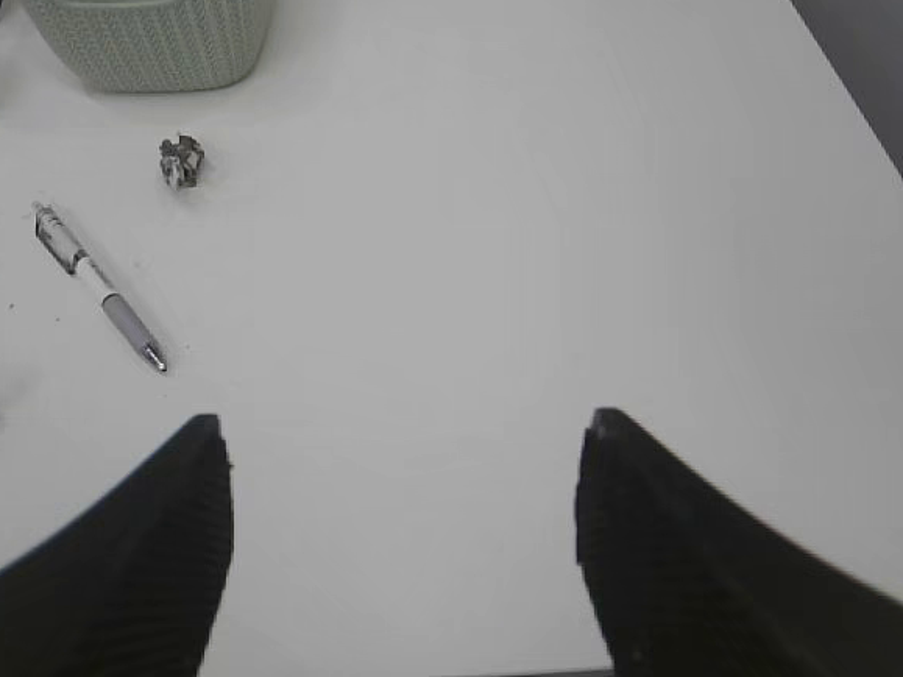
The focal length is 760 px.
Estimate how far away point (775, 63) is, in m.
0.510
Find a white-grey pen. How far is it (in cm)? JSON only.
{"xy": [55, 236], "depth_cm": 43.4}
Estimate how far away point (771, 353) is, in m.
0.380
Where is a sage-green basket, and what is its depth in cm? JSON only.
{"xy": [145, 10], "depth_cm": 45.2}
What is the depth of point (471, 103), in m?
0.500
